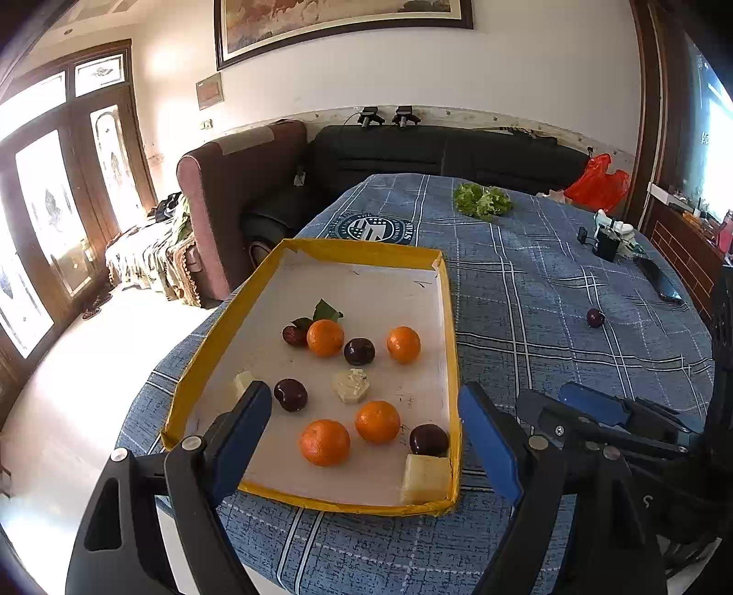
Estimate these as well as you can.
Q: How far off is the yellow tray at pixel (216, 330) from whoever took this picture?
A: 25cm
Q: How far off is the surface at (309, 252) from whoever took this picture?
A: 40cm
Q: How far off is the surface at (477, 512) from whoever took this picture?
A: 16cm
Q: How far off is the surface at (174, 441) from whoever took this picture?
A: 17cm
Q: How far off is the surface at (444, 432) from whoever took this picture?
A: 20cm
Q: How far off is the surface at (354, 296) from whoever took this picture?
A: 35cm
